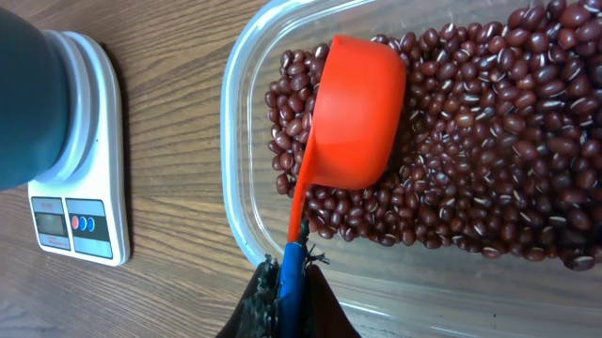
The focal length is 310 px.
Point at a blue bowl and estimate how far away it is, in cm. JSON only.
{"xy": [34, 99], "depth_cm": 22.1}
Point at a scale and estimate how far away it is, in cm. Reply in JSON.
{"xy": [76, 192], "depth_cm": 28.4}
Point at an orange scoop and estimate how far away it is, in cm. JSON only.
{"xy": [362, 84], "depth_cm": 10.9}
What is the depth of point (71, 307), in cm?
33.8
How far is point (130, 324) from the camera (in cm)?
28.5
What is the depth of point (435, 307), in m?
0.157
